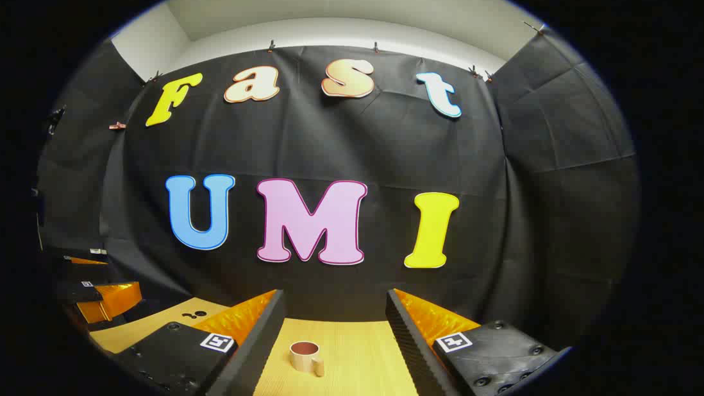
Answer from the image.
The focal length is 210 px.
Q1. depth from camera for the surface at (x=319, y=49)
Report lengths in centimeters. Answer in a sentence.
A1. The surface at (x=319, y=49) has a depth from the camera of 80.0 cm.

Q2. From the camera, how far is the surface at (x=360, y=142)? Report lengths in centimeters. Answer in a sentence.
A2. The surface at (x=360, y=142) is at a depth of 73.2 cm.

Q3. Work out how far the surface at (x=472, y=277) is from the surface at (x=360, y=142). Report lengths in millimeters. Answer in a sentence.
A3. The surface at (x=360, y=142) lies at a distance from the surface at (x=472, y=277) of about 766 mm.

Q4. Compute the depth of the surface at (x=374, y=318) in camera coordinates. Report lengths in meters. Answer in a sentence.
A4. The z-distance from the camera to the surface at (x=374, y=318) is 0.669 m.

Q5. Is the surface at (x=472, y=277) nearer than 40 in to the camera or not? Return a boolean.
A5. True

